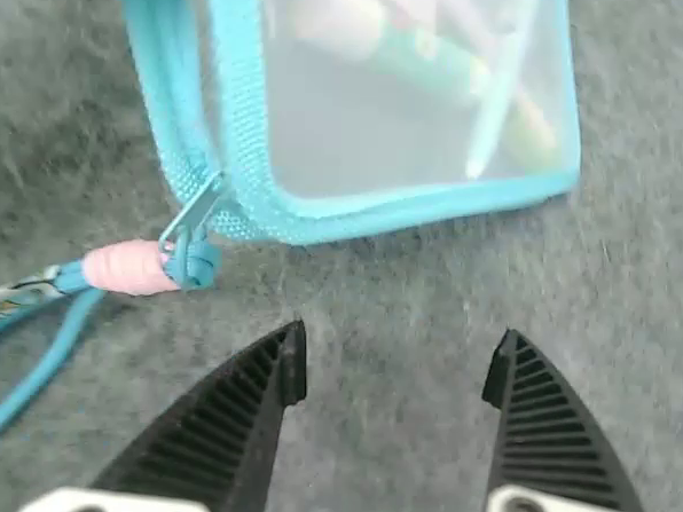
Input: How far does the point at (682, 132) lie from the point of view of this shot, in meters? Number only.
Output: 0.303
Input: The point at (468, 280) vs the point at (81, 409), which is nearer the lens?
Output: point at (81, 409)
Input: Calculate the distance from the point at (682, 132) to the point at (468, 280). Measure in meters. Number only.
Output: 0.175
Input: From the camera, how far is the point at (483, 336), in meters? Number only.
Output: 0.246
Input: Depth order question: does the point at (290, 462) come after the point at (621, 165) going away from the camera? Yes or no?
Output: No
